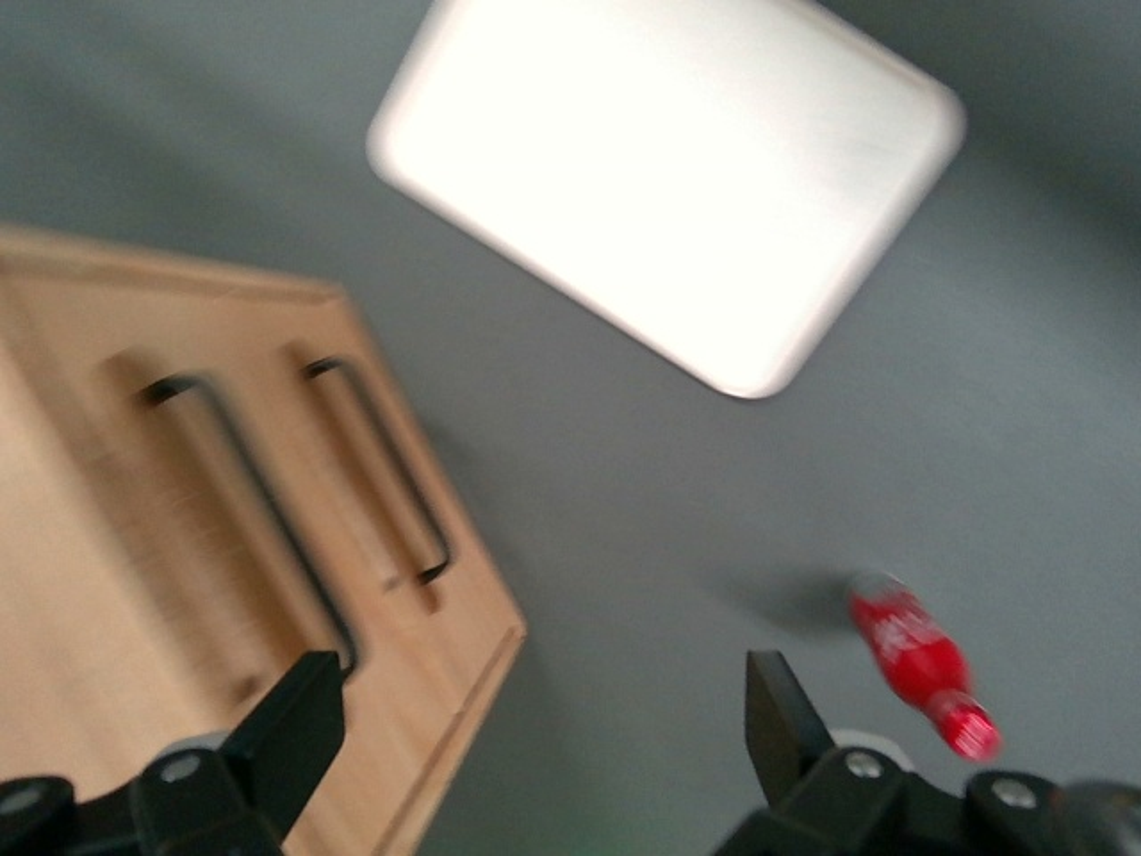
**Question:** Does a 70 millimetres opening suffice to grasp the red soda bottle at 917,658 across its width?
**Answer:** Yes

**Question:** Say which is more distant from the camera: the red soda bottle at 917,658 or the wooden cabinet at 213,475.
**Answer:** The red soda bottle is the more distant one.

